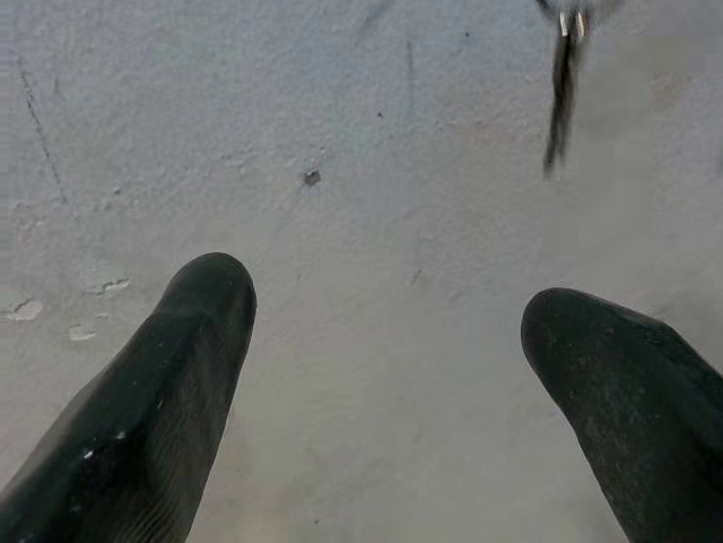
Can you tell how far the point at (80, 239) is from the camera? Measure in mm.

Roughly 190 mm.

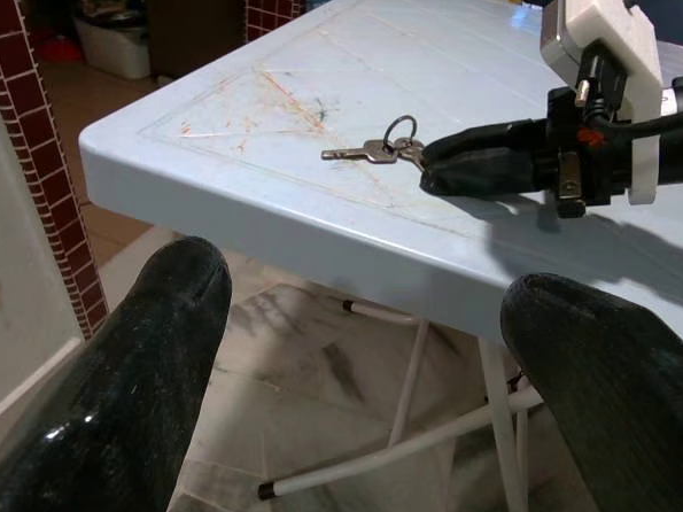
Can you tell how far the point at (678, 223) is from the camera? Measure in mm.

Roughly 287 mm.

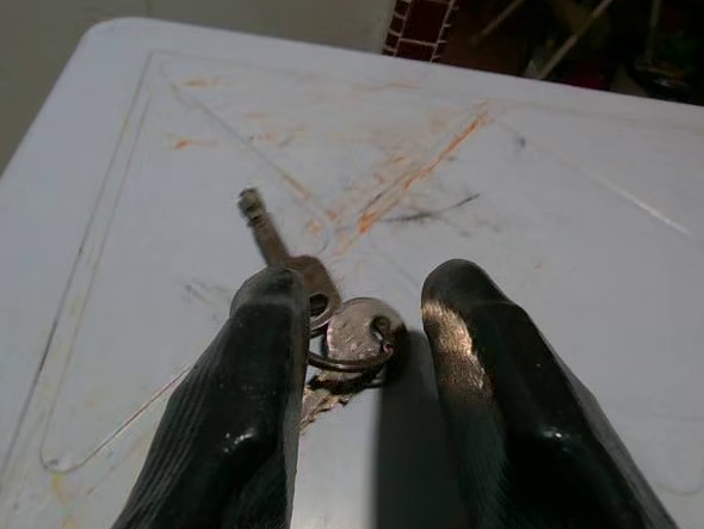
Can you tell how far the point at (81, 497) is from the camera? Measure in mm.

Roughly 80 mm.

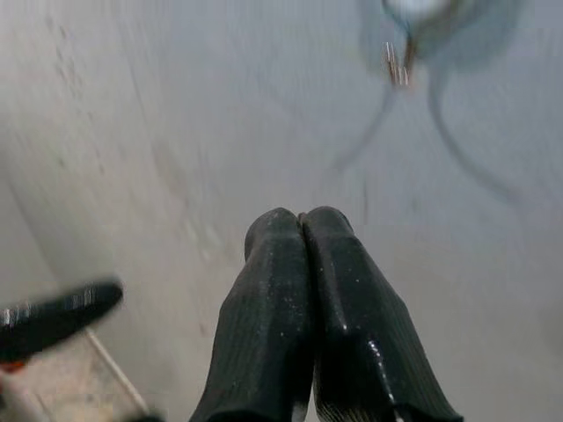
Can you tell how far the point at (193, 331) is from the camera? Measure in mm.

Roughly 440 mm.

